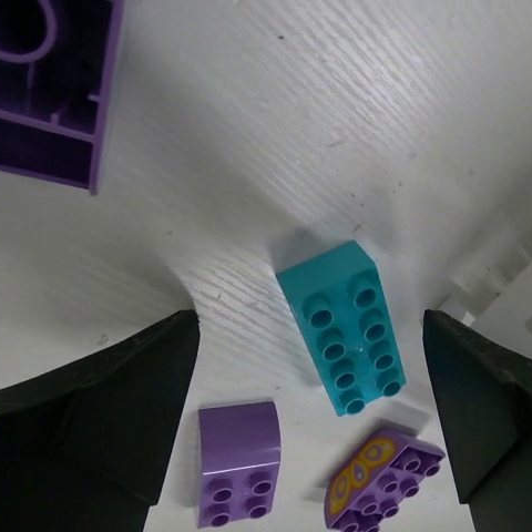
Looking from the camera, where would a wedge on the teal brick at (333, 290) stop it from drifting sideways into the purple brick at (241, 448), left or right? left
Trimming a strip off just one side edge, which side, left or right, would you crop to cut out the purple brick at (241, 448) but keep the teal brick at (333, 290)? left
